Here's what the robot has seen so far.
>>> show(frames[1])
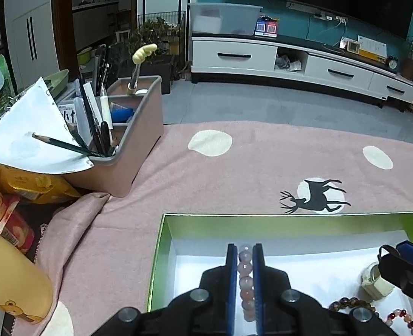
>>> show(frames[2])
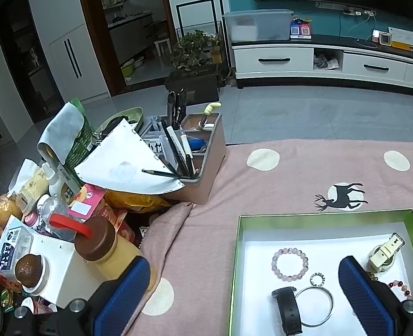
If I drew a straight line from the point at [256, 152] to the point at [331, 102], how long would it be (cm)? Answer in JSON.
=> {"result_cm": 130.7}
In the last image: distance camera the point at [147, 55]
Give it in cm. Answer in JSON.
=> {"result_cm": 329.0}
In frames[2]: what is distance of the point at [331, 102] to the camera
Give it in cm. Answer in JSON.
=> {"result_cm": 146.5}
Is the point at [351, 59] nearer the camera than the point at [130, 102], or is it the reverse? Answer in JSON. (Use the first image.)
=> {"result": "point at [130, 102]"}
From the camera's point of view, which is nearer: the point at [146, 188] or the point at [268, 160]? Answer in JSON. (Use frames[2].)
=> {"result": "point at [146, 188]"}
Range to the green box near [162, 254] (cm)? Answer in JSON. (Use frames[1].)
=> {"result_cm": 17.3}
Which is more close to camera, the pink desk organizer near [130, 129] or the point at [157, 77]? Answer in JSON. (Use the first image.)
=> {"result": "pink desk organizer near [130, 129]"}
